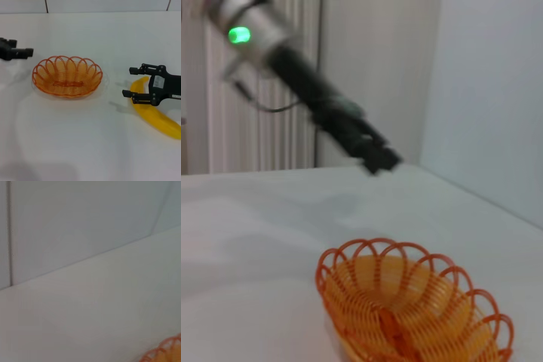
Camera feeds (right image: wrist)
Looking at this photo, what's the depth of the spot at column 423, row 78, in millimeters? 978 mm
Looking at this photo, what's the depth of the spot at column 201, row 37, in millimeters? 1523 mm
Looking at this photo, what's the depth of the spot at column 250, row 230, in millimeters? 522 mm
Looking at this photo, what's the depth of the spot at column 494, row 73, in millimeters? 671 mm
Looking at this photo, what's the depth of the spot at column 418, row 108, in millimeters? 1008 mm
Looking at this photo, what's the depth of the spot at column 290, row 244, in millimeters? 493 mm
